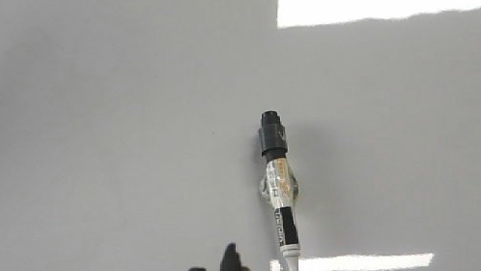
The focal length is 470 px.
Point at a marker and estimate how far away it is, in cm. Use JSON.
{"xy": [278, 196], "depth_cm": 35.5}
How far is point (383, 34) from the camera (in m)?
0.412
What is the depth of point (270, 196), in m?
0.362
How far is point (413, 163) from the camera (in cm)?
38.1
